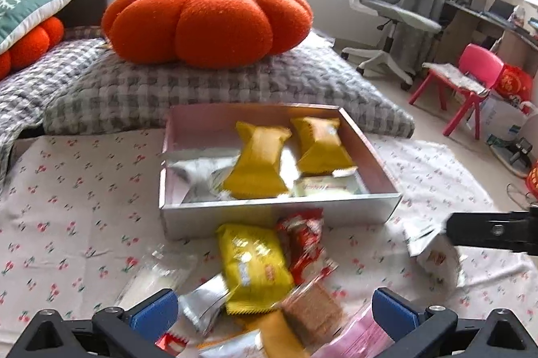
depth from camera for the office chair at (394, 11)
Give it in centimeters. It's 129.4 centimeters away.
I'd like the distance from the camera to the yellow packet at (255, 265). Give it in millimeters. I'd say 247 millimeters.
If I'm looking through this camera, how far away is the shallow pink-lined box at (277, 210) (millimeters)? Roughly 282 millimeters from the viewpoint.
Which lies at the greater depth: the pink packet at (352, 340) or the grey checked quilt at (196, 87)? The grey checked quilt is further away.
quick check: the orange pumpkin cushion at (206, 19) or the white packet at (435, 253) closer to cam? Pretty sure it's the white packet.
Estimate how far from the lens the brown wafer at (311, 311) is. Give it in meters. Its depth is about 0.229 meters.
